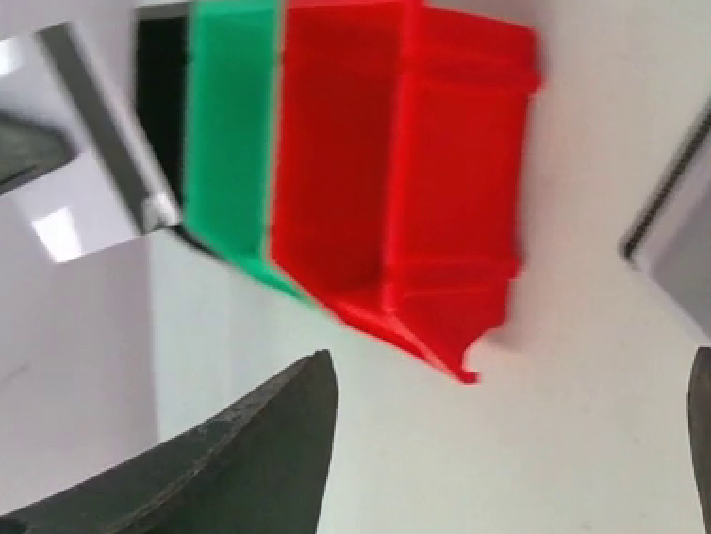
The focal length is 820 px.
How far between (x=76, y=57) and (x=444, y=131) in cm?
14.7

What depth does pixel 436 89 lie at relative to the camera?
34.7cm

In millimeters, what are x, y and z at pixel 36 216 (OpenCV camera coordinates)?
(-125, -20, 358)

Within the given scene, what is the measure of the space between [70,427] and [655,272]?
72.7 centimetres

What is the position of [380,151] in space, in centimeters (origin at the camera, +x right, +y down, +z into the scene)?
(1.6, -6.5, 47.1)

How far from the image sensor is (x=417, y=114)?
0.34 m

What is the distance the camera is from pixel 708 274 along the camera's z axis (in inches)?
11.77

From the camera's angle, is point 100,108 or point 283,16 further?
point 283,16

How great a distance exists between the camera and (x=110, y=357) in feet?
3.02

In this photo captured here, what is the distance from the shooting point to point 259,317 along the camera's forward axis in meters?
0.67

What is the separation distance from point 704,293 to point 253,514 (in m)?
0.25

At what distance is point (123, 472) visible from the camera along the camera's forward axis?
98 millimetres

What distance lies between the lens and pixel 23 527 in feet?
0.27

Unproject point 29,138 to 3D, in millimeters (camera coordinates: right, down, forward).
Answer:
(-121, -49, 340)

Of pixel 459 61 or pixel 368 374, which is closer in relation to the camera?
pixel 459 61

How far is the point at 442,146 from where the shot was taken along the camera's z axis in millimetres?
356

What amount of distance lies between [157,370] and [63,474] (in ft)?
0.48

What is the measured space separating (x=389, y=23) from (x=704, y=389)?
328 millimetres

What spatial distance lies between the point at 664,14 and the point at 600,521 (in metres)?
0.23

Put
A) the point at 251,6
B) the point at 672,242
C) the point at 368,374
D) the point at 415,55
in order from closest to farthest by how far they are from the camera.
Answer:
the point at 672,242, the point at 415,55, the point at 251,6, the point at 368,374

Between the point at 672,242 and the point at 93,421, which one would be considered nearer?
the point at 672,242

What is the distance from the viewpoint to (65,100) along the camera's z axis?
1.114ft

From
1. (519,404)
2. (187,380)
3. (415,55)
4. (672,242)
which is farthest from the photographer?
(187,380)
